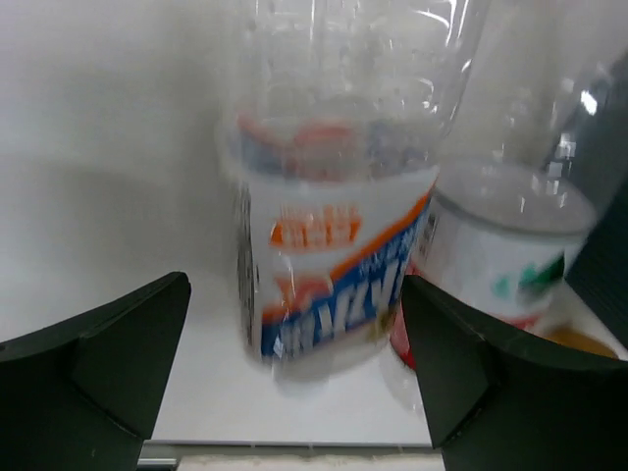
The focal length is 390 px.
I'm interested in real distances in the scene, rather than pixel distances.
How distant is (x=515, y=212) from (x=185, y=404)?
0.227m

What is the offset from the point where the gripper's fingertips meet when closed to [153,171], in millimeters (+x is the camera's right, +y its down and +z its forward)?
(-56, -44, 5)

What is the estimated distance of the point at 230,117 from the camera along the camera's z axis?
147 millimetres

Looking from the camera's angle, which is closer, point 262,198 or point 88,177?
point 262,198

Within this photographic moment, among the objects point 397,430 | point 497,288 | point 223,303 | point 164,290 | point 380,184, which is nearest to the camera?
point 380,184

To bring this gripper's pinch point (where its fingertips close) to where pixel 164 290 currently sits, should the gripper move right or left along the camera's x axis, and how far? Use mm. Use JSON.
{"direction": "left", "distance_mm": 42}

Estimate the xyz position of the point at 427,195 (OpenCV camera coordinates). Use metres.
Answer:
(0.036, -0.013, 0.115)

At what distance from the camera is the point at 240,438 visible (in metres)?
0.291

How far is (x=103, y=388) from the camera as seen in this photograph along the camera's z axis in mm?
90

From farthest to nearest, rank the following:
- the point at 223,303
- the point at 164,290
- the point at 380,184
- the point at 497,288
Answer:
the point at 223,303 → the point at 497,288 → the point at 164,290 → the point at 380,184

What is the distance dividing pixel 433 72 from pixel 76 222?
15.9 centimetres

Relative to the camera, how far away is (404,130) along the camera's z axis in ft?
0.534

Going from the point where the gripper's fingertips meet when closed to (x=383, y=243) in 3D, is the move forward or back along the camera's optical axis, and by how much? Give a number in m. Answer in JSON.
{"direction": "back", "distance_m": 0.032}

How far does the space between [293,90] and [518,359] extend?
0.117 meters

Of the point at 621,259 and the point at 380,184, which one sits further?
the point at 621,259

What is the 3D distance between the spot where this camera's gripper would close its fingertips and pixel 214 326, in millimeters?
85

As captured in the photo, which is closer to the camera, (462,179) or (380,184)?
(380,184)

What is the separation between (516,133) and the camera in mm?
173

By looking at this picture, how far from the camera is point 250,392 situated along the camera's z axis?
25.8cm

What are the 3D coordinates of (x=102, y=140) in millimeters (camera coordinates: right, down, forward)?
(-77, -37, 144)

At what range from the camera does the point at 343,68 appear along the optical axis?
144 mm

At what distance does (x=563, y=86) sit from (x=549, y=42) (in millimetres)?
22

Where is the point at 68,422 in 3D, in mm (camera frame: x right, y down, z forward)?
(-48, 37, 76)

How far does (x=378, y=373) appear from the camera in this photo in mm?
270

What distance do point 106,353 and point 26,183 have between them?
3.85 inches

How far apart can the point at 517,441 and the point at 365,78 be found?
0.127 meters

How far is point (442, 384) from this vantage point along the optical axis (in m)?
0.106
